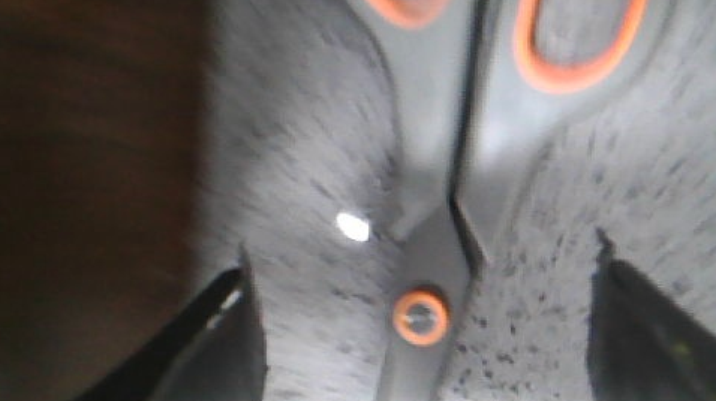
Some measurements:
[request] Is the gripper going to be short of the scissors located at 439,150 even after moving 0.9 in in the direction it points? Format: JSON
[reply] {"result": true}
